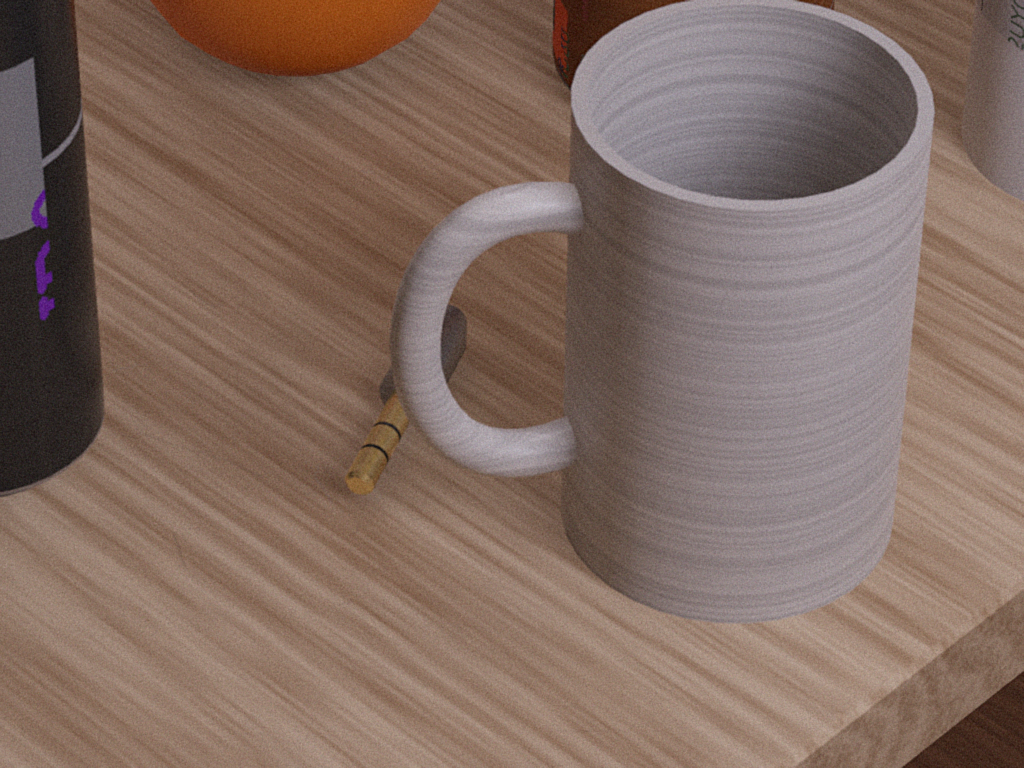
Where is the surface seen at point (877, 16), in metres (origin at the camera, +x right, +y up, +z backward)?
(0.089, 0.089, -0.939)

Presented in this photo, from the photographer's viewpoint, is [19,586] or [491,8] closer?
[19,586]

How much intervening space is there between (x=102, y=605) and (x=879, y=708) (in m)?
0.157

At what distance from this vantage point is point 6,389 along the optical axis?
77.9 cm

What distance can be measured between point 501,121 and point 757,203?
0.664ft

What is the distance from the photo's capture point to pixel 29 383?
781 millimetres

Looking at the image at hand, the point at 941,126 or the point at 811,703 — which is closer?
the point at 811,703

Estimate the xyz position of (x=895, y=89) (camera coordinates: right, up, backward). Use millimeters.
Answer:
(74, 57, -749)

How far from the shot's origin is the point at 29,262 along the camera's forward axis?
763mm

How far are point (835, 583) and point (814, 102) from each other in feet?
0.318

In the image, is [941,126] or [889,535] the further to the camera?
[941,126]

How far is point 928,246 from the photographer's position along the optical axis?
2.854 feet

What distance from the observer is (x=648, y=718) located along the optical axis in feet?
2.478

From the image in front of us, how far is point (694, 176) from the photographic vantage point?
784 millimetres

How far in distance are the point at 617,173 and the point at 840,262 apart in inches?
1.77

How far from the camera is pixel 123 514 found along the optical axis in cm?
79.9

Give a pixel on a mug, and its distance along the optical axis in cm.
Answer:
[712,307], 72.4 cm

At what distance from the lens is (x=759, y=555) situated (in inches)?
30.09
